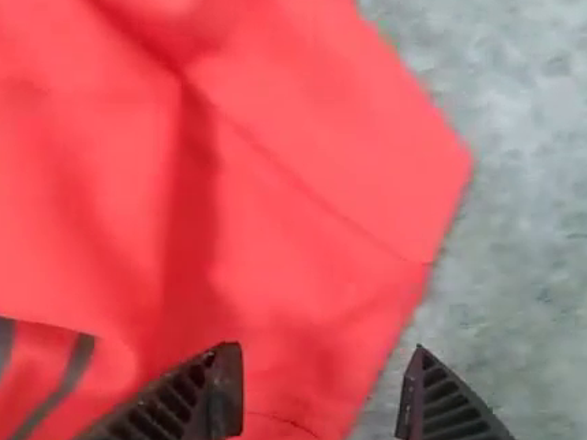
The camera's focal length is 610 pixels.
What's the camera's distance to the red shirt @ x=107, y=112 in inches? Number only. 5.3
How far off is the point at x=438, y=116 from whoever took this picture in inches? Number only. 6.6
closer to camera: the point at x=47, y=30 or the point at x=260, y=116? point at x=47, y=30
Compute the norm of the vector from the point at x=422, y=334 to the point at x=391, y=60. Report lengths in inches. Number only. 2.9
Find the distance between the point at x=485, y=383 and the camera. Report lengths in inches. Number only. 6.8
